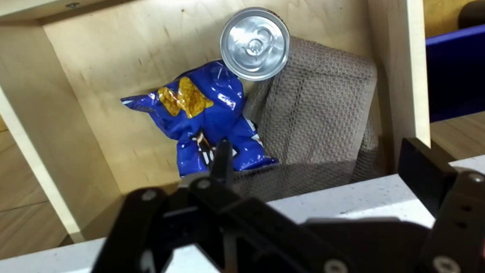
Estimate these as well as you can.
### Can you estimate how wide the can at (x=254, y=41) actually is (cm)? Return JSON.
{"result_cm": 5.3}

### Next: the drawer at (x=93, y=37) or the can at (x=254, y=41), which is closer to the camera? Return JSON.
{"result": "can"}

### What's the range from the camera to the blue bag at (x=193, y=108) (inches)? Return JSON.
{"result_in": 12.1}

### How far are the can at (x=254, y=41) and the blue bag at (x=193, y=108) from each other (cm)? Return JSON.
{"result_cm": 10.2}

